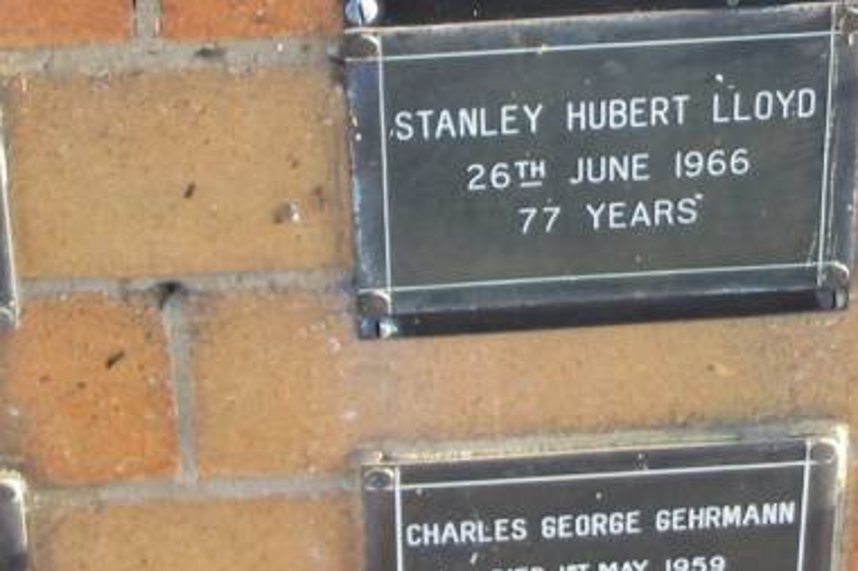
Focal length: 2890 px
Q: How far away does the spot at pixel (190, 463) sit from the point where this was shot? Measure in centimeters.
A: 81.5
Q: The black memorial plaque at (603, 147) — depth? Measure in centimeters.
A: 78.3
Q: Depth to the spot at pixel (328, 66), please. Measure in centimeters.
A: 77.7
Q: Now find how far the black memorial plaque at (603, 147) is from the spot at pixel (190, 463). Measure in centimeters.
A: 15.0
